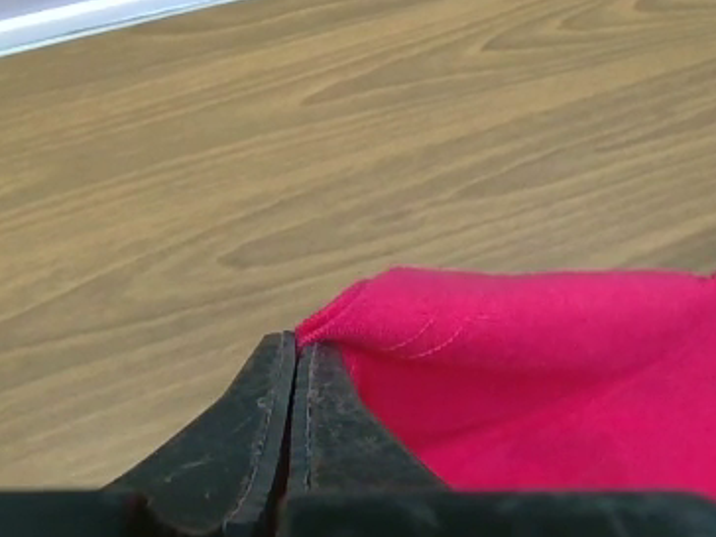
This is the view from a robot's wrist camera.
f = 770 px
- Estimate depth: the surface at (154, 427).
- 30.8 cm
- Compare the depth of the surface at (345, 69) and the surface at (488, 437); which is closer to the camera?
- the surface at (488, 437)
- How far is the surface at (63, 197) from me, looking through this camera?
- 34.4 cm
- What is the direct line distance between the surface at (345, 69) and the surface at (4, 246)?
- 18.1 cm
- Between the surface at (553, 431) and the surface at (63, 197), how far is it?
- 23.6 cm
